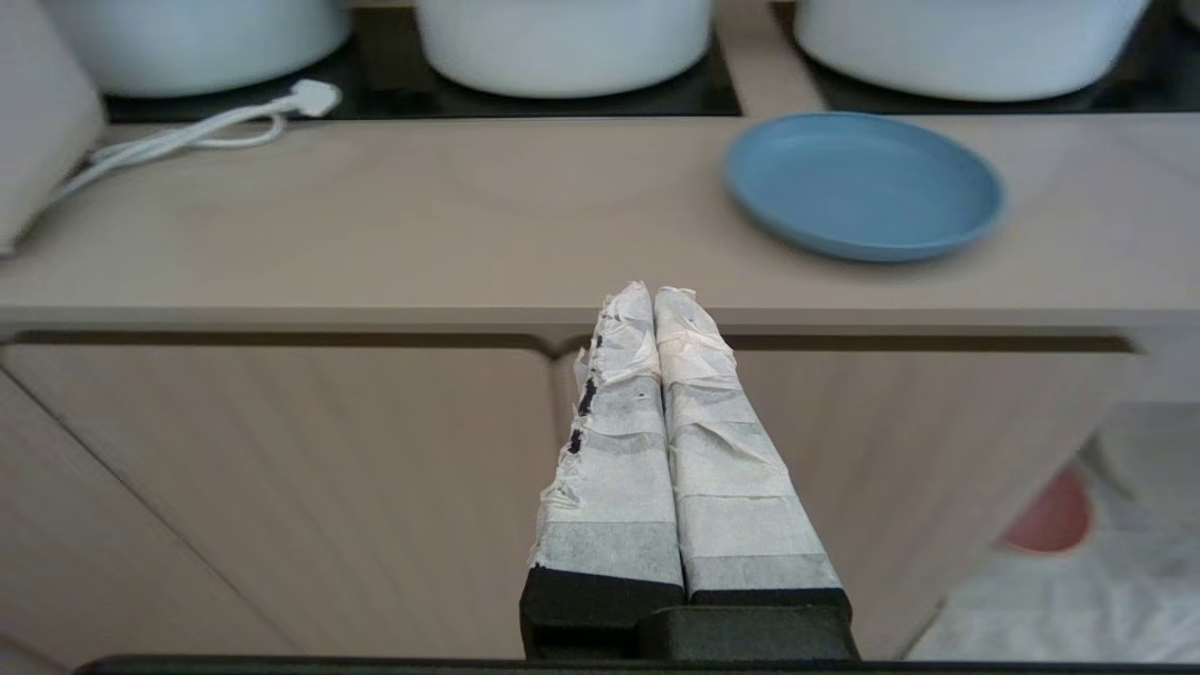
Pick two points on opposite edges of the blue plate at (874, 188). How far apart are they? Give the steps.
Real span ≈ 19.3 cm
Opposite edges: (726, 164), (999, 210)
Span in pixels = √((999 − 726)² + (210 − 164)²) = 277 px
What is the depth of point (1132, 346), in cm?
41.3
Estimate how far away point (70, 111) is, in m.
0.511
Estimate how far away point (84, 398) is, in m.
0.465
